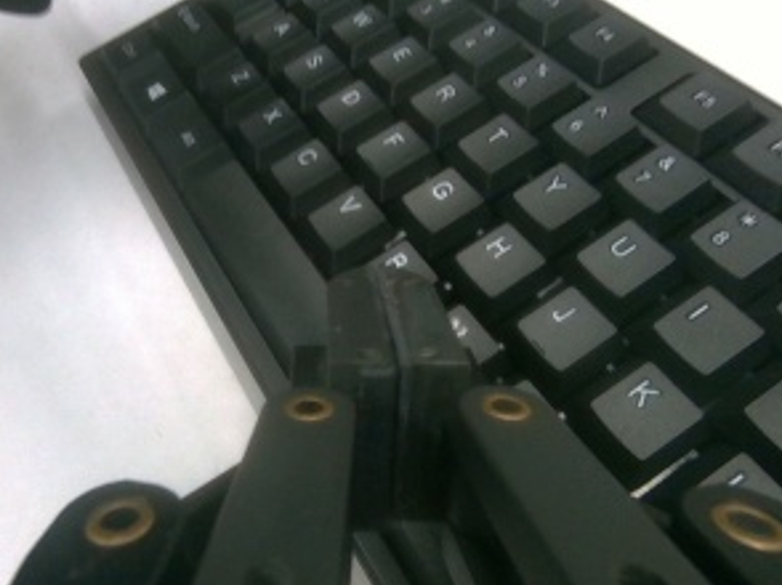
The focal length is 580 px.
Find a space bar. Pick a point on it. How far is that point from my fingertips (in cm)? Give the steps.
Where the fingertips would meet: pixel (369, 307), depth ≈ 11.2 cm
Space bar: pixel (267, 267), depth ≈ 13.0 cm
Forward = object depth - fingertip depth = 13.0 - 11.2 = 1.8 cm
Right of the fingertips ≈ -2.1 cm
Down from the fingertips ≈ -0.8 cm
Total distance = √(forward² + right² + down²) = √(1.8² + (-2.1)² + (-0.8)²) = 2.9 cm
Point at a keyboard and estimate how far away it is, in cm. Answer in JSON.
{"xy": [416, 115], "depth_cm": 14.3}
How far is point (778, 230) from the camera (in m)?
0.11
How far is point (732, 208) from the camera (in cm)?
11.3
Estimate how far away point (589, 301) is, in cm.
11.4
